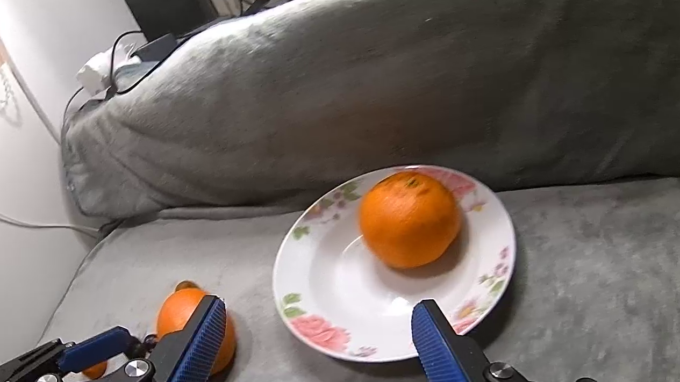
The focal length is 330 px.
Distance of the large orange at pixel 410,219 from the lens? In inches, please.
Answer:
8.2 inches
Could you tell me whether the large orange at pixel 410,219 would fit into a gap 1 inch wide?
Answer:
no
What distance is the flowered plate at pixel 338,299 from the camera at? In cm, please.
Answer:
24.0 centimetres
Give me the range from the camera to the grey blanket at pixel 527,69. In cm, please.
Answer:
18.2 centimetres
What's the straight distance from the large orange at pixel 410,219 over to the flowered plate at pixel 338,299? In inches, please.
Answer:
3.2 inches
